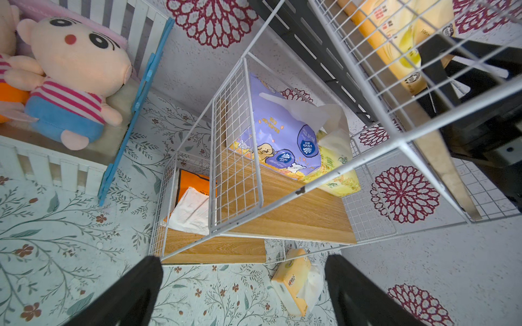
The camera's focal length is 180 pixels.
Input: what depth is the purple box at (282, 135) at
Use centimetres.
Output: Approx. 23.2 centimetres.
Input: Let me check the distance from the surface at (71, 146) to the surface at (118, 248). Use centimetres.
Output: Approx. 17.6 centimetres.
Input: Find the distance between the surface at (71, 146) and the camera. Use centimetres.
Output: Approx. 26.0 centimetres.
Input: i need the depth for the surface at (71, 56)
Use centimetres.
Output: Approx. 24.2 centimetres.
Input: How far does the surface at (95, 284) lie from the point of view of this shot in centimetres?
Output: Approx. 28.5 centimetres.
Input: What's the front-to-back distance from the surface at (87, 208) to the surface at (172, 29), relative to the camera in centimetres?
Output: Approx. 10.8 centimetres.
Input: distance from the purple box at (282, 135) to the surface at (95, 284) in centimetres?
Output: Approx. 35.6 centimetres.
